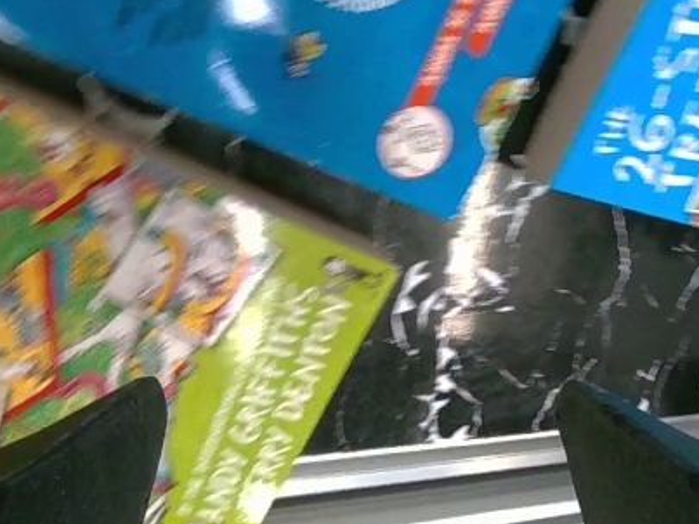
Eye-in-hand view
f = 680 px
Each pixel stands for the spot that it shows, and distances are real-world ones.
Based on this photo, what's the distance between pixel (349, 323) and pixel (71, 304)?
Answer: ~3.4 inches.
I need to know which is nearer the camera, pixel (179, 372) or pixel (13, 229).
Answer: Pixel (13, 229).
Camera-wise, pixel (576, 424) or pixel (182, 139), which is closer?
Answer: Pixel (576, 424).
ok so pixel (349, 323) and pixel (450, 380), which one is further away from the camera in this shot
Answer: Pixel (450, 380).
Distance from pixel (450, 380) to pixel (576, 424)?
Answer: ~5.7 inches.
